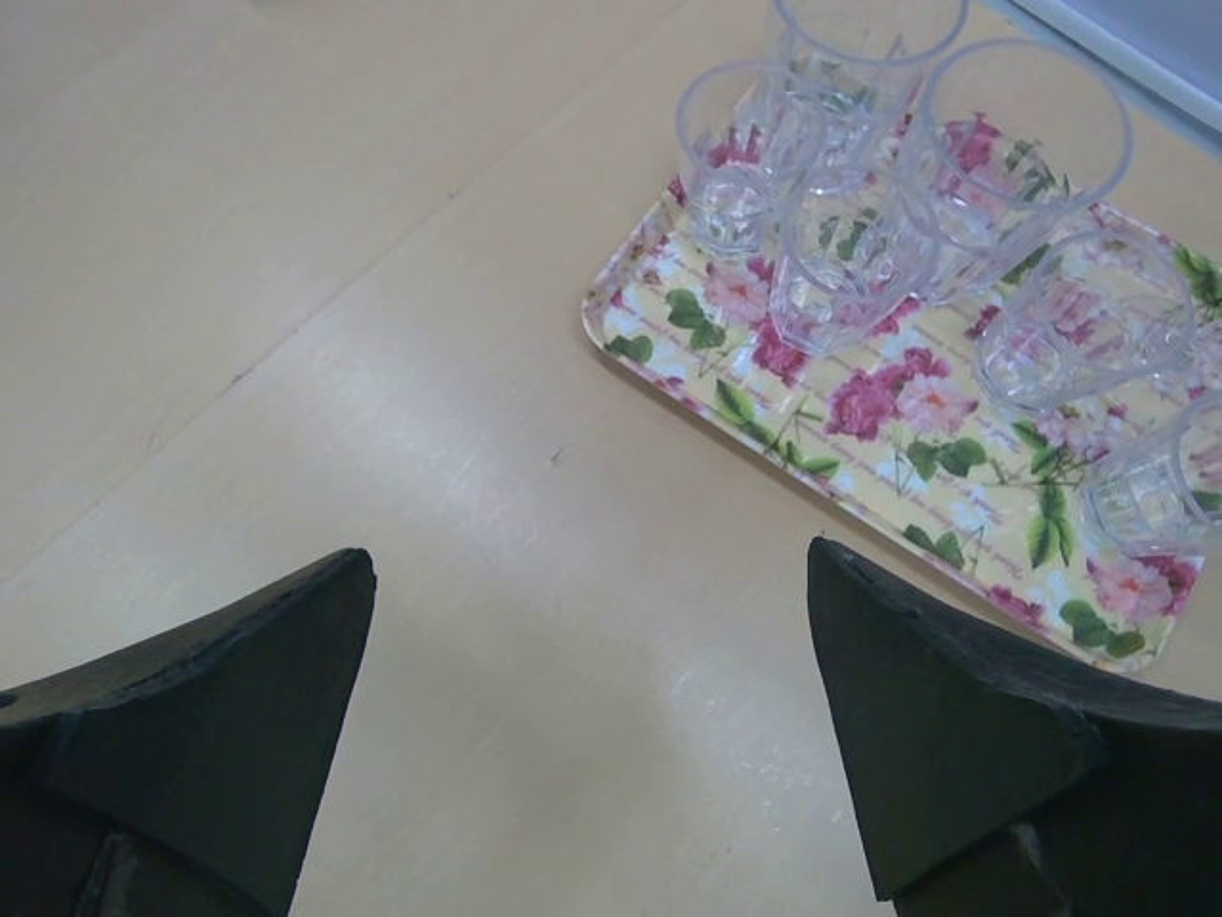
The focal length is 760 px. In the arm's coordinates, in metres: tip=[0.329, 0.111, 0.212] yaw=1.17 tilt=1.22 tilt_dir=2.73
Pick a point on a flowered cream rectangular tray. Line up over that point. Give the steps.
Flowered cream rectangular tray: pixel (884, 428)
Spot straight below the gripper: (590, 657)
Gap right in the picture: about 0.137 m
Gap up in the picture: about 0.103 m
Picture right, in the arm's axes = (cos(yaw), sin(yaw)) = (cos(1.17), sin(1.17)) = (0.390, 0.921)
Picture up, in the arm's axes = (-sin(yaw), cos(yaw)) = (-0.921, 0.390)
Move = gap right * picture right + gap up * picture up = 0.137 * (0.390, 0.921) + 0.103 * (-0.921, 0.390) = (-0.041, 0.166) m
Goal = tip + move = (0.329, 0.111) + (-0.041, 0.166) = (0.288, 0.277) m
Distance to move = sqrt((-0.041)^2 + 0.166^2) = 0.171 m
Already lined up (within 0.02 m)? 0.171 >= 0.02, so no
